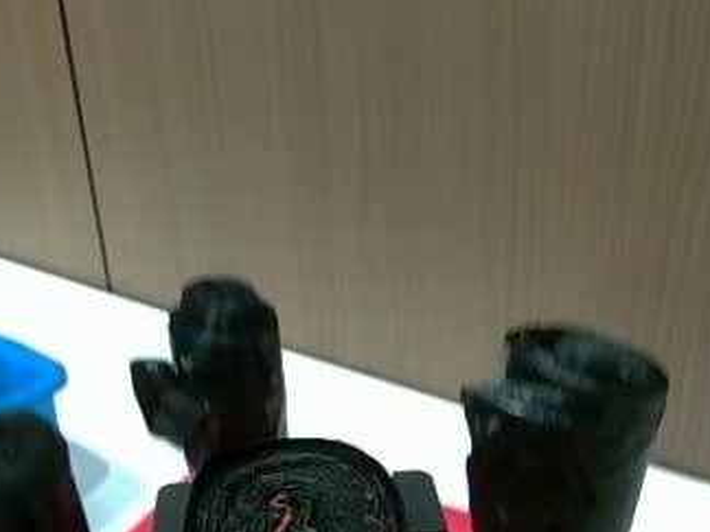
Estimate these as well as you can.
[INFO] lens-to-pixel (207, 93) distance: 53.3cm.
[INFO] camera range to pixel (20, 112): 63.8cm.
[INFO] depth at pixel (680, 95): 38.8cm.
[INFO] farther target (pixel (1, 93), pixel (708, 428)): Pixel (1, 93).
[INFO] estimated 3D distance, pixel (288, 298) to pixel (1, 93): 28.8cm.
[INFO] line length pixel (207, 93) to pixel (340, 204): 11.3cm.
